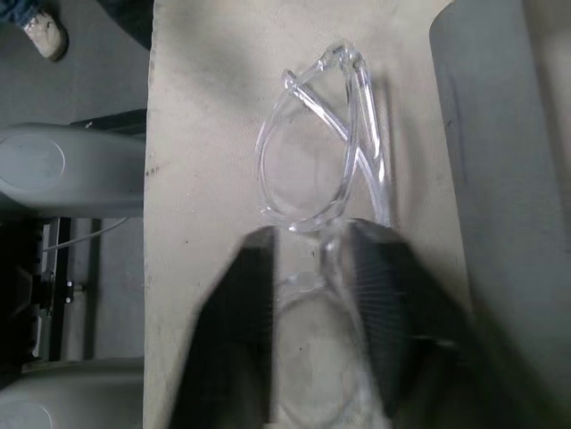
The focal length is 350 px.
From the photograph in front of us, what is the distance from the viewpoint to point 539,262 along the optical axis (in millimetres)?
76

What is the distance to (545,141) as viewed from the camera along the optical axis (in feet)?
0.260

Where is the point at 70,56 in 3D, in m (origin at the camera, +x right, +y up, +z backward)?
(-0.620, 0.462, -1.024)

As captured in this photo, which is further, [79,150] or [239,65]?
[79,150]

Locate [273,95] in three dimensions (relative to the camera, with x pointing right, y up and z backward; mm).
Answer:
(-3, 45, -134)

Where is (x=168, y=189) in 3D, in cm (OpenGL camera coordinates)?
(-4.6, 1.0, -14.2)

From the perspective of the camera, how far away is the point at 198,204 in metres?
0.137

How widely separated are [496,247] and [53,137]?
1.143ft

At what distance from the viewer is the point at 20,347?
1.042 ft

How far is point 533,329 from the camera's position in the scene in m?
0.075

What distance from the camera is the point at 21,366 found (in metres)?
0.319

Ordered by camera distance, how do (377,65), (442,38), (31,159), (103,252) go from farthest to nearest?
(103,252), (31,159), (377,65), (442,38)

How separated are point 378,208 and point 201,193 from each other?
6.7 centimetres

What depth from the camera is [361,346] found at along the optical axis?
102mm

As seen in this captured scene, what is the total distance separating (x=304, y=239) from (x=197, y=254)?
44 millimetres

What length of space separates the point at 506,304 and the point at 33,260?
1.263 ft

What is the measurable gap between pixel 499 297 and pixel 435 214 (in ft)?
0.104

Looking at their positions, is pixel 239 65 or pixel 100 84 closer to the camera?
pixel 239 65

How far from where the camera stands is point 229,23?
146 millimetres

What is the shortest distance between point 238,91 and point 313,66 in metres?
0.031

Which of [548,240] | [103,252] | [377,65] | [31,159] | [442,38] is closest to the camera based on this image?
[548,240]

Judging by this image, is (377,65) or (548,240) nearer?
(548,240)

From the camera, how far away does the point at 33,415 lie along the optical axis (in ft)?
0.937
